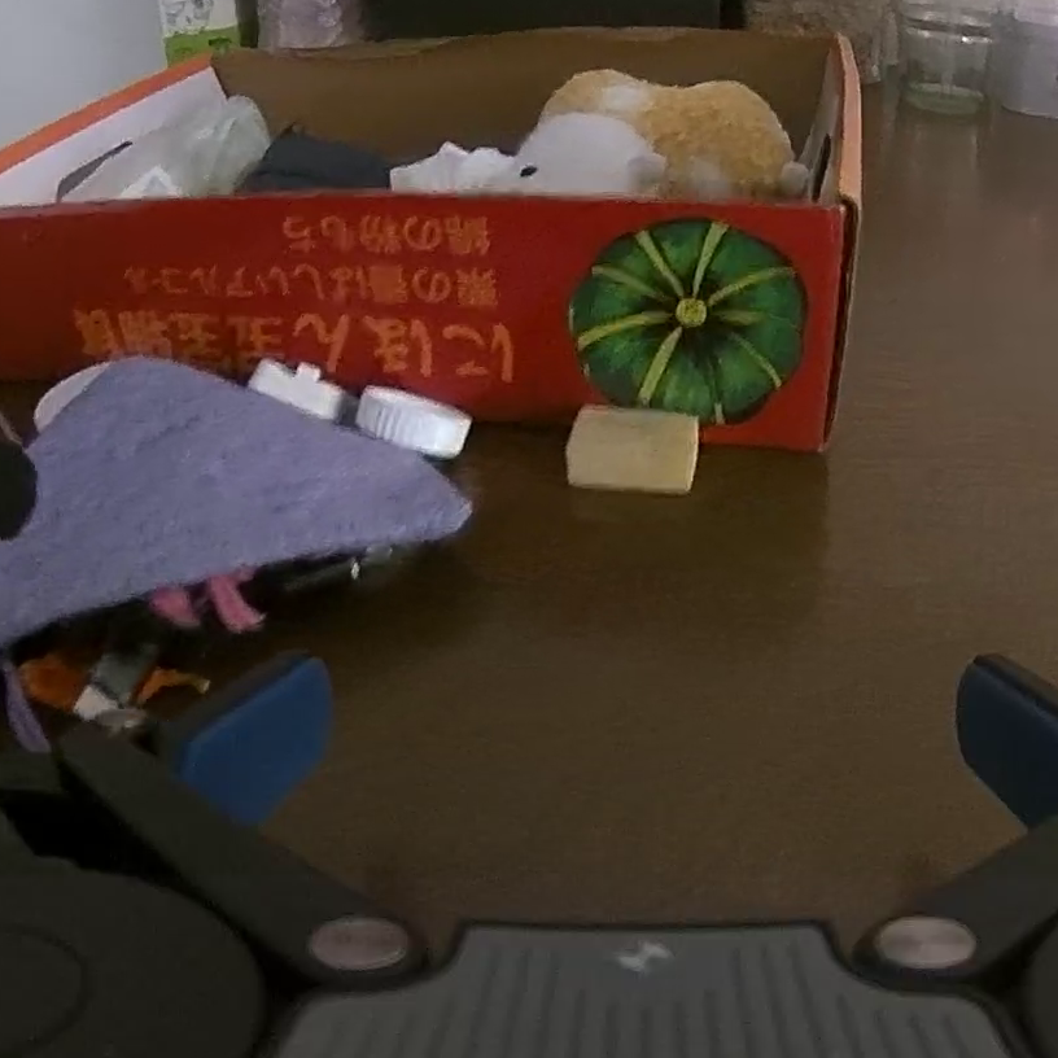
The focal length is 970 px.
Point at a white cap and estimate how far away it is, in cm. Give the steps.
Pixel: (418, 423)
Edge pixels: (358, 404), (464, 439)
Span in the image = √((464 - 358)² + (439 - 404)²) = 112 px
Physical span ≈ 3.0 cm
Distance from the camera = focal length · physical span / span in the image = 970 · 3.0 / 112 = 26.0 cm
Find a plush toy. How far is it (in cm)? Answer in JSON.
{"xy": [720, 136], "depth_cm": 36.8}
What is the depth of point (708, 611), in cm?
21.4
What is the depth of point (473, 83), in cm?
44.5
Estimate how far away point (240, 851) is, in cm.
6.4
